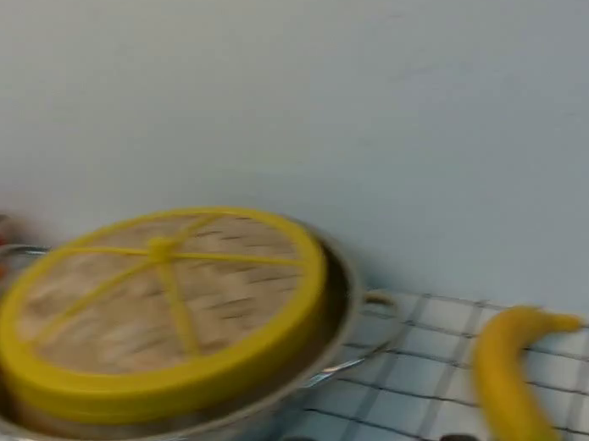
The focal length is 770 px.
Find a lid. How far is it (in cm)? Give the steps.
Location: (151, 318)
Edge pixels: (3, 367), (323, 261)
Apparent span = √((323 - 3)² + (367 - 261)²) = 337 px
True span ≈ 21.9 cm
Distance from the camera = focal length × true span / apparent span = 770 × 21.9 / 337 = 50.0 cm
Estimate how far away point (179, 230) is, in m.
0.571
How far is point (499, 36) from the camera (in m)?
0.538
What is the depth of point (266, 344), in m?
0.479
